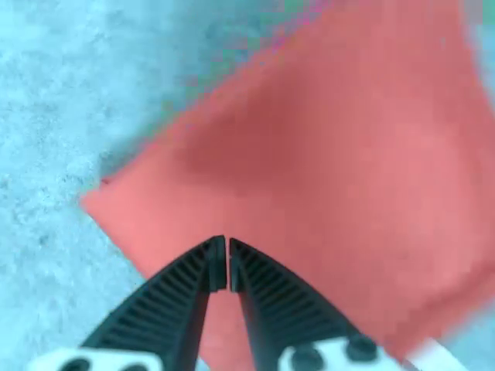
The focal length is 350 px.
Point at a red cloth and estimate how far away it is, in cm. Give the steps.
Position in the image: (341, 154)
Opposite edges: (241, 68), (448, 329)
Apparent size = sqrt((448 - 241)**2 + (329 - 68)**2) = 333 px
Physical size ~ 16.9 cm
Distance from the camera = focal length * physical size / apparent size = 350 * 16.9 / 333 = 17.8 cm
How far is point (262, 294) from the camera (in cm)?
9.8
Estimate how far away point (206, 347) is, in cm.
19.0
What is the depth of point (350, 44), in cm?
16.0
